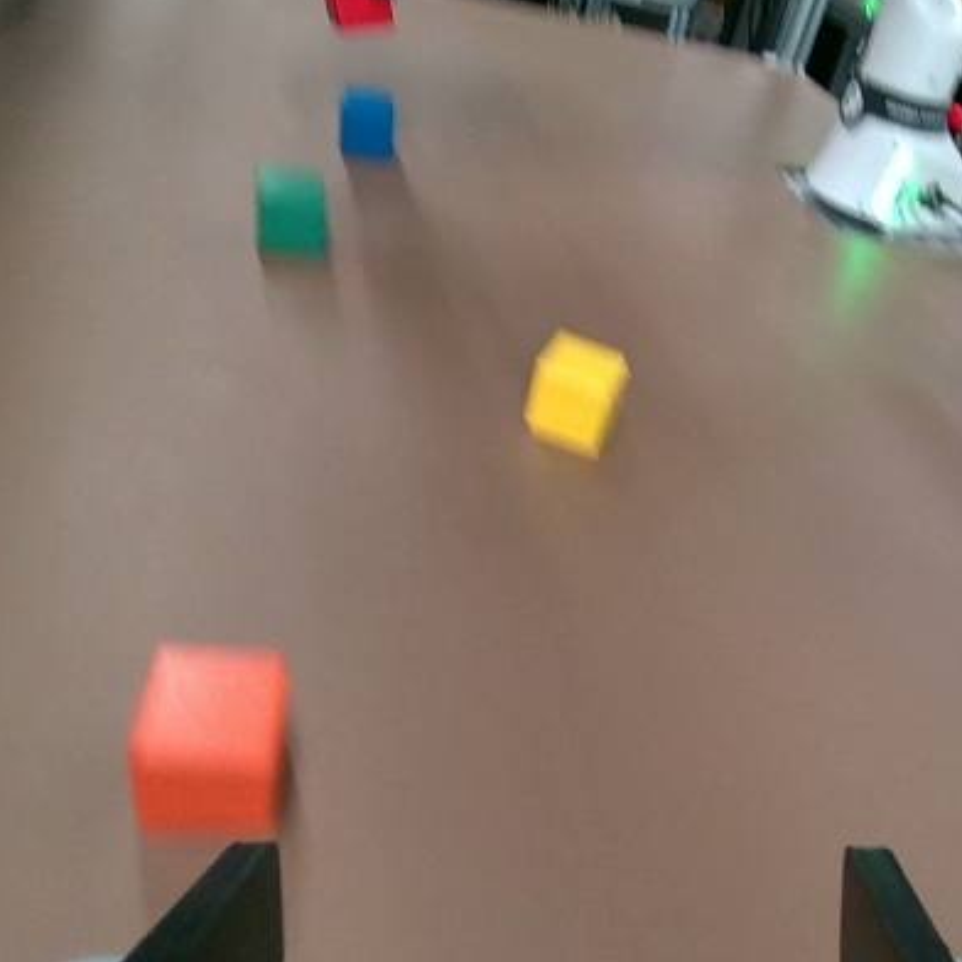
1. Please say whether the yellow cube located at 582,374 is too wide for gripper fingers that open to 100 mm.
no
2. Does moving the yellow cube located at 582,374 to where the blue cube located at 364,109 is mean moving it farther from the camera or closer to the camera?
farther
3. Judging by the image, which way, down or up, should the yellow cube located at 582,374 go to reach the blue cube located at 364,109?
up
